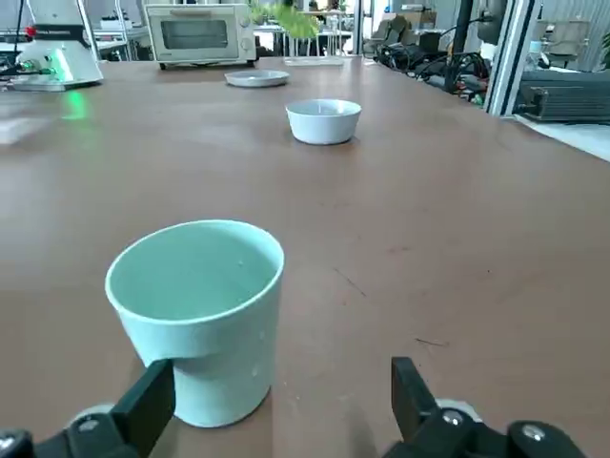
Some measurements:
Input: I need the 3D location of the cup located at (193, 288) in the camera's coordinate frame (x right, y down, z forward). What is it in meters?
Output: (-0.061, 0.031, 0.200)
